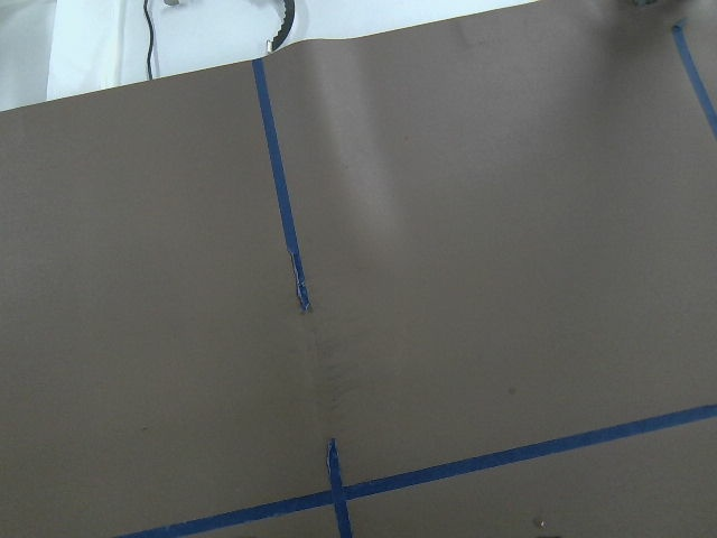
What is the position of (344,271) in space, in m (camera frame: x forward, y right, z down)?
(0.451, -0.013, 0.000)

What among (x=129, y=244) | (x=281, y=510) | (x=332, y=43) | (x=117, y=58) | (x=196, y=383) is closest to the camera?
(x=281, y=510)

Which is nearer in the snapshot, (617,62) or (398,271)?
(398,271)

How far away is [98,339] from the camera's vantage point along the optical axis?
443 millimetres

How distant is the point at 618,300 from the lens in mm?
435

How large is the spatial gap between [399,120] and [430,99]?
37mm

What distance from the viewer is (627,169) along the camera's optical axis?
1.527 feet

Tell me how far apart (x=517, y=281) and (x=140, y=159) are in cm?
35.9

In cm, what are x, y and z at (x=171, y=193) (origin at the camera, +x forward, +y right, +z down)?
(47.6, -17.1, -7.2)

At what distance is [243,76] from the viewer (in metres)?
0.505

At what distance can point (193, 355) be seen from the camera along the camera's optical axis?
436 millimetres

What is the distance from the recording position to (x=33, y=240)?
46.9 centimetres

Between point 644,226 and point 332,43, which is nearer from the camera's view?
point 644,226

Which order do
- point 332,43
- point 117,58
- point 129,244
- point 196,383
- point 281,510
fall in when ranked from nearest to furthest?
point 281,510, point 196,383, point 129,244, point 332,43, point 117,58

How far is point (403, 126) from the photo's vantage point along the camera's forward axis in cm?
48.5

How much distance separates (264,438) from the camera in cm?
41.7

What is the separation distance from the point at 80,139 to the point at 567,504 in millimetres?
530

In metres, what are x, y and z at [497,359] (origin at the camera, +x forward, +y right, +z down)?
(0.427, 0.114, 0.071)

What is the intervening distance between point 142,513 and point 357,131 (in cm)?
36.9

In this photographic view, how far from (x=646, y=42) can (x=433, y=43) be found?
205 mm

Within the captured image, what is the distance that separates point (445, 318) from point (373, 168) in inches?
5.94

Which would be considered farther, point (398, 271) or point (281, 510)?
point (398, 271)

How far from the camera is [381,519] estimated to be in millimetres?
398
